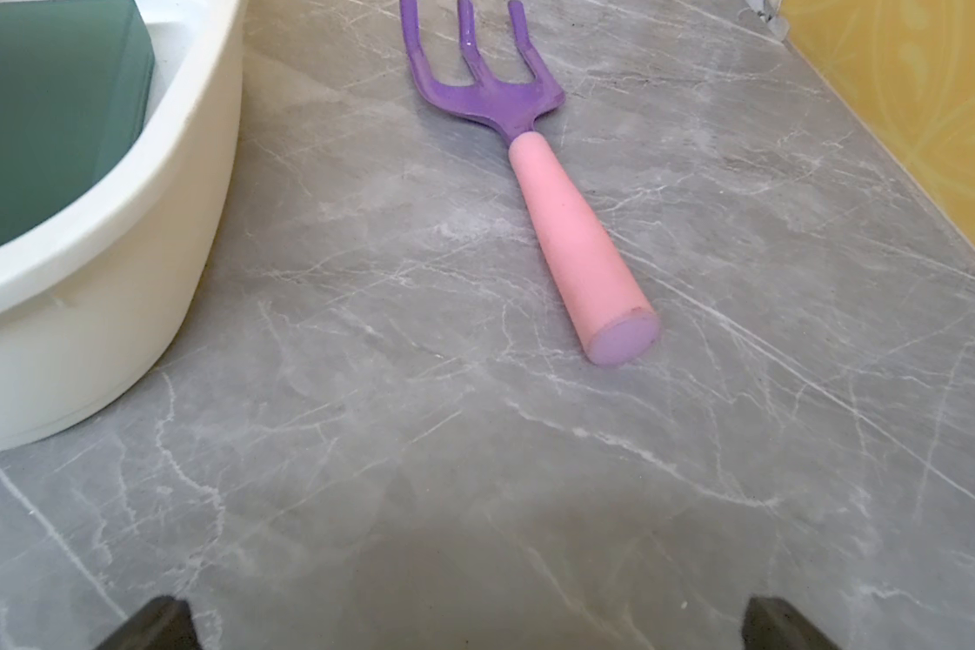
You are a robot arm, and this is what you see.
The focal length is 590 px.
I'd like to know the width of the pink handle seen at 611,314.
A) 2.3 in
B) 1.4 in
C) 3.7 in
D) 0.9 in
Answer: D
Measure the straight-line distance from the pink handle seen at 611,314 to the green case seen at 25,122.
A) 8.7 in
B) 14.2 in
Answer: A
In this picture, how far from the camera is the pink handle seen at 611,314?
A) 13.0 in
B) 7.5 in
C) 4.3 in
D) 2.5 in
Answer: B
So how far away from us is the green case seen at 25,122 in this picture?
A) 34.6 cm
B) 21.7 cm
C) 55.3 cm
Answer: B
